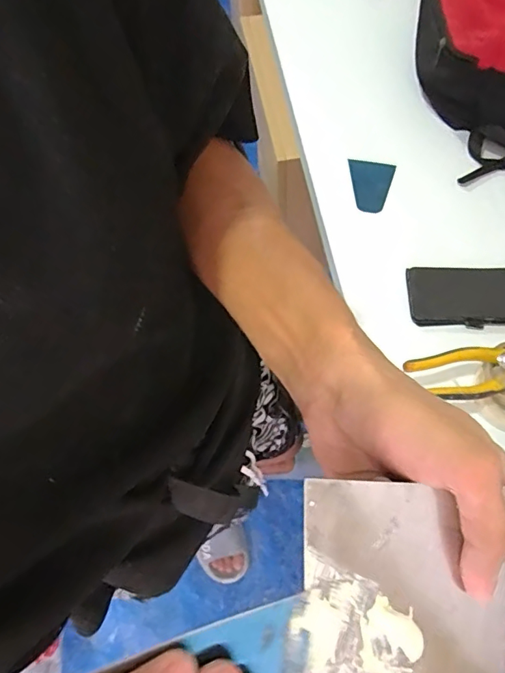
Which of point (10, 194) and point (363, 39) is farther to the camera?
point (363, 39)

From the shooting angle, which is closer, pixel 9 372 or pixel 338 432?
pixel 338 432

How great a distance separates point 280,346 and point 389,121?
829mm

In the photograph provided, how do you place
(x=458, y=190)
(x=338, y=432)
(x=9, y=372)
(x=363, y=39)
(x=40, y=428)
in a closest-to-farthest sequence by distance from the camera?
(x=338, y=432), (x=9, y=372), (x=40, y=428), (x=458, y=190), (x=363, y=39)

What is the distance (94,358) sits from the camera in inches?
11.03

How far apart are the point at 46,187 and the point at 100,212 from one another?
0.030m

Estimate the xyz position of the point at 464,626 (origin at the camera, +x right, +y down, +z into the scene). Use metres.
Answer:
(0.093, 0.127, 0.213)

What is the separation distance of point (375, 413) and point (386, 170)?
25.32 inches

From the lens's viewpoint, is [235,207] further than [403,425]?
Yes

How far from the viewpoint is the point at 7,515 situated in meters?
0.274

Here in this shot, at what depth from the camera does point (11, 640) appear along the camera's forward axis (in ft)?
0.987

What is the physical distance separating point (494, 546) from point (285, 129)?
77.4 centimetres

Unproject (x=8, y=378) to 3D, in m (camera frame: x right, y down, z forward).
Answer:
(-0.113, 0.019, 0.249)

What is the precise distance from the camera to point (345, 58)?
3.499 feet

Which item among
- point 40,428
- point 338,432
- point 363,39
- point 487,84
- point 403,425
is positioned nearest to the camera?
point 403,425

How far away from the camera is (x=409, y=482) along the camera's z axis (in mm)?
200

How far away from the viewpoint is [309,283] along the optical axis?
0.851ft

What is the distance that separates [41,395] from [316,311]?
145 millimetres

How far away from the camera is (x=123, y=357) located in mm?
296

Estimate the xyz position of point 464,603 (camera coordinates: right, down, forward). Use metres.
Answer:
(0.093, 0.117, 0.214)

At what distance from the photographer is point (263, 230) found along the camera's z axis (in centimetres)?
29.9

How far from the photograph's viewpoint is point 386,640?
201mm

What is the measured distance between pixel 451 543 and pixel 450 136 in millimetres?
775
